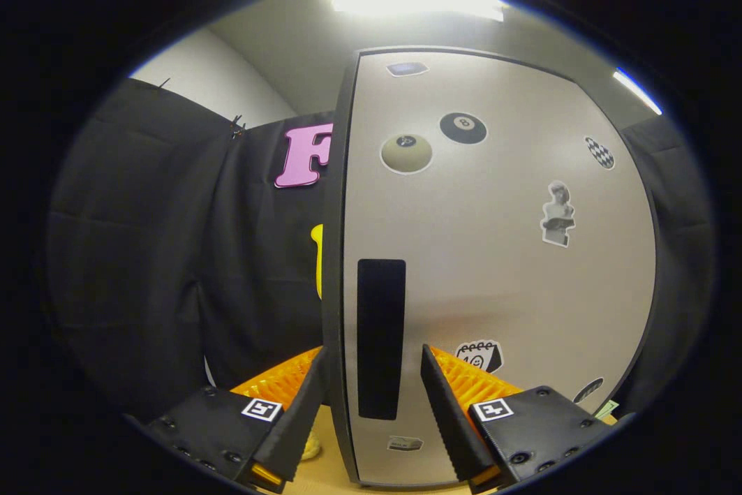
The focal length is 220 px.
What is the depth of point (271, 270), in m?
0.711
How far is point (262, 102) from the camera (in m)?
1.361
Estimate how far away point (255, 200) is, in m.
0.727
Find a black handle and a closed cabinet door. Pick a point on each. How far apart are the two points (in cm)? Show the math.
Black handle: pixel (381, 339), depth: about 14.8 cm
Closed cabinet door: pixel (500, 279), depth: about 14.2 cm
Gap in the image plane: about 9.9 cm
Depth gap = 14.8 - 14.2 = 0.6 cm
Straight-line distance = sqrt(gap in the image plane^2 + depth gap^2) = sqrt(9.9^2 + 0.6^2) = 9.9 cm
